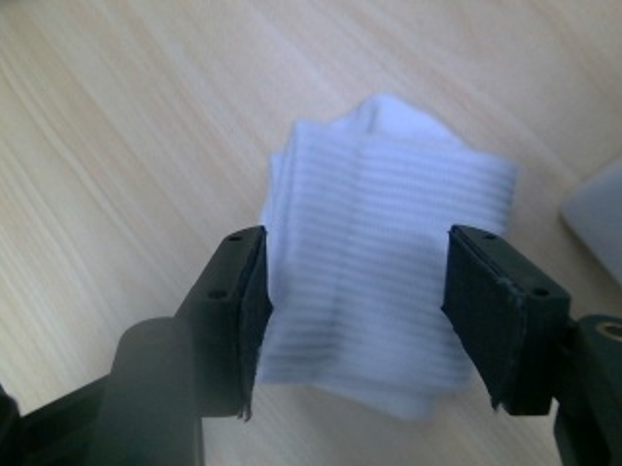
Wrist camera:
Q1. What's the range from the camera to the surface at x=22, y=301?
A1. About 18.7 cm

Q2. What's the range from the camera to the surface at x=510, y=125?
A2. About 15.6 cm

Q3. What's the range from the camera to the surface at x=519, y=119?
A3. About 15.6 cm

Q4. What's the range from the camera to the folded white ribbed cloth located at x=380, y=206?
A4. About 14.6 cm

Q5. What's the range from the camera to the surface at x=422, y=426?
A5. About 14.9 cm

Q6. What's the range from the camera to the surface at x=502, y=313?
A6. About 7.6 cm

